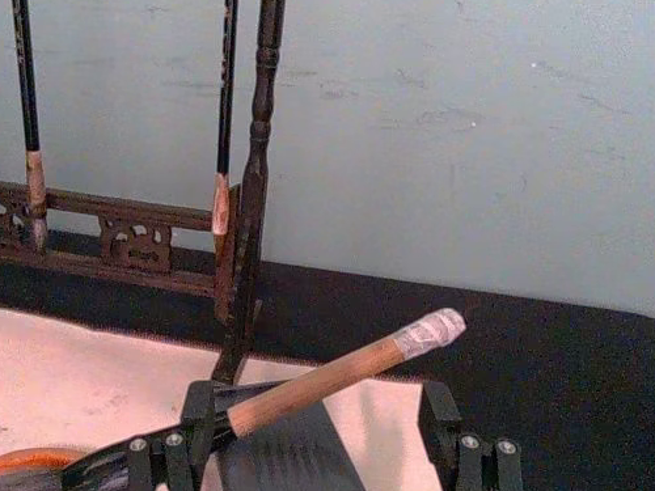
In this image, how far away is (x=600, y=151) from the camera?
0.445 meters

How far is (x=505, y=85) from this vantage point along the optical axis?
42.8cm

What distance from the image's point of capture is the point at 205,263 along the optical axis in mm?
494

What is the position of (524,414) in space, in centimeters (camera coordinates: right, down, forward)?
(13.0, 11.1, 35.0)

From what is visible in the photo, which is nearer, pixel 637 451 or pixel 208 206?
pixel 637 451

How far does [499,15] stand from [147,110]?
309mm

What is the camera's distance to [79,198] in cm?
32.1

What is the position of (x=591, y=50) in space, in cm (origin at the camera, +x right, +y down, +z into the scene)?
(20.7, -15.4, 41.2)

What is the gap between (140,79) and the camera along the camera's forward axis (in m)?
0.448

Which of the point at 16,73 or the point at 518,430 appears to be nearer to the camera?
the point at 518,430

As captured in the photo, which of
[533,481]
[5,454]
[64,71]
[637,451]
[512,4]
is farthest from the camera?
[64,71]

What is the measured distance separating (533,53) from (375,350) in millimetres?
306

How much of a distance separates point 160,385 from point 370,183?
25.3cm

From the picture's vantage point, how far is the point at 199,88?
448mm

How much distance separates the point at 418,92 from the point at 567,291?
23.7cm

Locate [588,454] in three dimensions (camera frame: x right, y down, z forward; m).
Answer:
(0.159, 0.128, 0.325)

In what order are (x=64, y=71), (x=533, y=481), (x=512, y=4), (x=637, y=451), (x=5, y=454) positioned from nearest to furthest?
(x=5, y=454)
(x=533, y=481)
(x=637, y=451)
(x=512, y=4)
(x=64, y=71)

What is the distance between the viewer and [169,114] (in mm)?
460

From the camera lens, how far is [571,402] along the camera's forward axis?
367 mm

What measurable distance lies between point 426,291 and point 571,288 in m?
0.138

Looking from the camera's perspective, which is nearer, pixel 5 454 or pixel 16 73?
pixel 5 454

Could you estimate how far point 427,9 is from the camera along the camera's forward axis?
408 mm

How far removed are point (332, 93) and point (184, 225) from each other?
0.193 m
